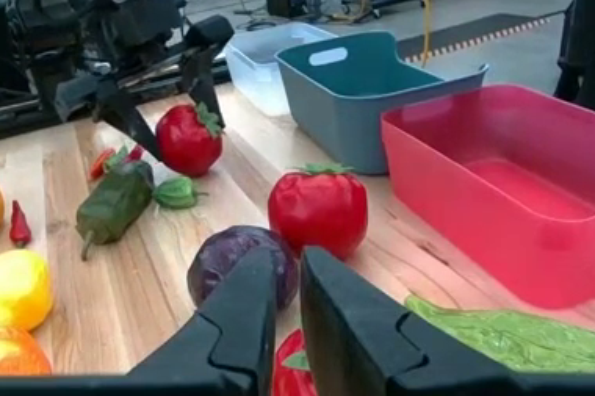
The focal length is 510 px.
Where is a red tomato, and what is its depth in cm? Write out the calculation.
Position in the image: (317, 204)
Edges: (268, 212), (367, 212)
Size in the image = 367 - 268 = 99 px
Actual size ~ 6.4 cm
Depth = focal length * actual size / size in the image = 510 * 6.4 / 99 = 33.0 cm
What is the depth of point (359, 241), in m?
0.340
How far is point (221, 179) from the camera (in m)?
0.489
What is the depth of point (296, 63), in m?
0.582
